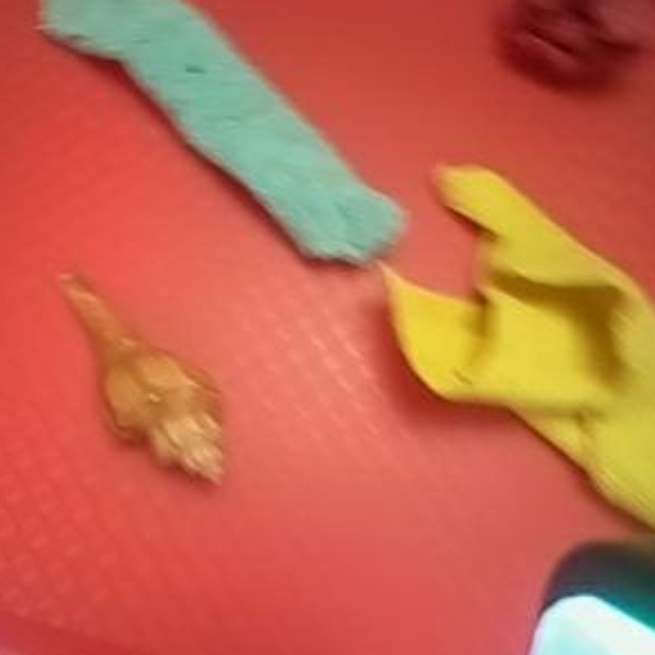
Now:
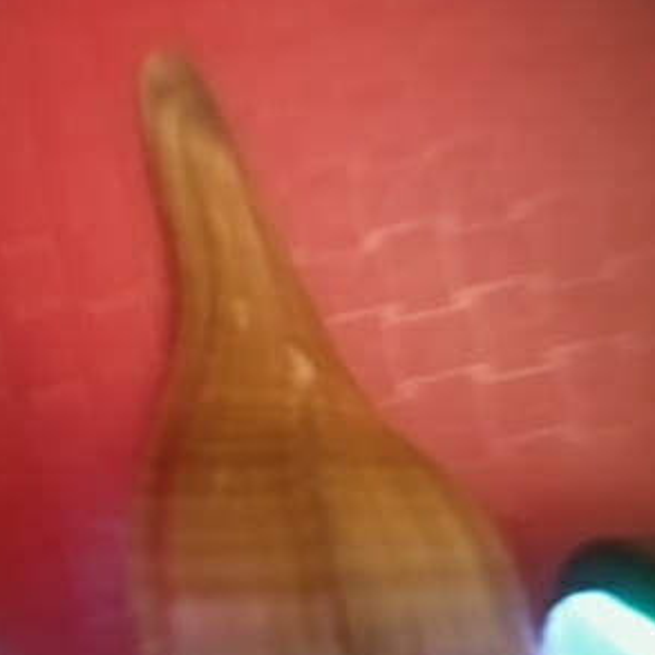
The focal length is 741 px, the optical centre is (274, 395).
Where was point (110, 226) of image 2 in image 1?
[66, 329]
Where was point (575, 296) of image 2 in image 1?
[217, 301]
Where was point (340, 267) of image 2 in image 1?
[141, 318]
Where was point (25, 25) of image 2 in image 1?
[19, 277]
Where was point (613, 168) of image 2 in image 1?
[217, 258]
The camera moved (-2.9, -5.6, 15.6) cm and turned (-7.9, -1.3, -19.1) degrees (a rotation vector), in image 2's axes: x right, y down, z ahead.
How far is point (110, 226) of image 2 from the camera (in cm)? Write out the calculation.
Same point in image 1: (66, 329)
Lens distortion: small
Corrected for the turn = (66, 329) rotated by (7.9, 1.3, 19.1) degrees = (129, 163)
Disparity in y = 163 − 226 = -63 px
Pixels from centre = 163 − 395 = -232 px
Depth = (focal length × move down − pixels from centre × move ahead) / disparity = (741 × (-5.6) − (-232) × 15.6) / (-63) = (-4149.6 − (-3619.2)) / (-63) = -530.4 / (-63) = 8.4 cm
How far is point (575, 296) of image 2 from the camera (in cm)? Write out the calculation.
Same point in image 1: (217, 301)
Lens distortion: small
Corrected for the turn = (217, 301) rotated by (7.9, 1.3, 19.1) degrees = (284, 185)
Disparity in x = 284 − 575 = -291 px
Pixels from centre = 284 − 274 = 10 px
Depth = (focal length × move right − pixels from centre × move ahead) / disparity = (741 × (-2.9) − 10 × 15.6) / (-291) = (-2148.9 − 156) / (-291) = -2304.9 / (-291) = 7.9 cm
